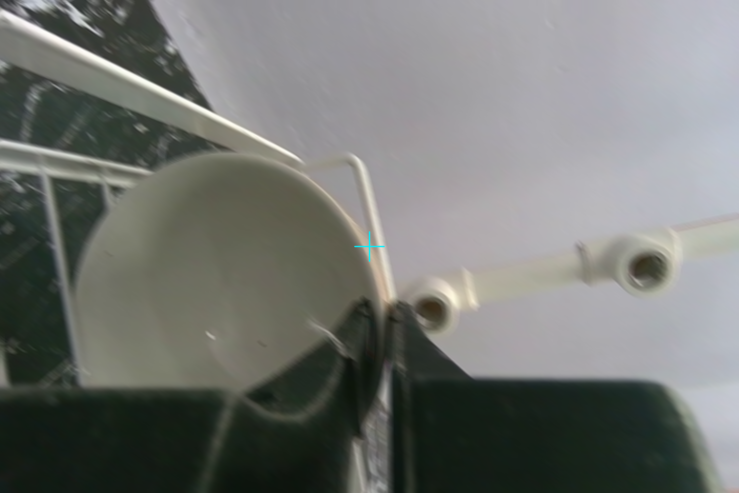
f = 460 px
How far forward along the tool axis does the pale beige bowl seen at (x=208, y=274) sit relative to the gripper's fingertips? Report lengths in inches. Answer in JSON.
{"answer_in": 0.7}

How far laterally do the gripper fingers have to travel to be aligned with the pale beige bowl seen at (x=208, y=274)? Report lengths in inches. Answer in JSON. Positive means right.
{"right_in": -2.4}

